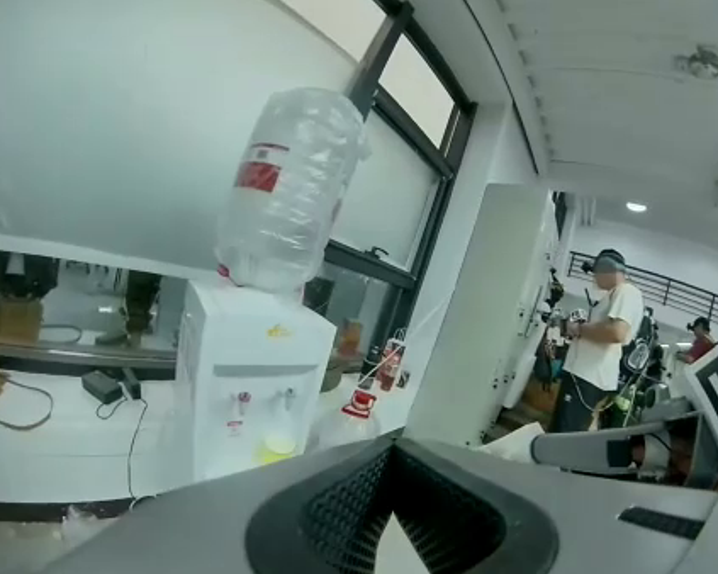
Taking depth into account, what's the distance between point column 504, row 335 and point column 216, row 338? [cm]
141.3

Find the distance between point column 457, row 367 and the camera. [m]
1.451

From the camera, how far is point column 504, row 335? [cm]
130.9

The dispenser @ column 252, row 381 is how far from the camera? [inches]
20.8

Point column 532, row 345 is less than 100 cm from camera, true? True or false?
False.

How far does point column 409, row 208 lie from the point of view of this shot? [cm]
163.2

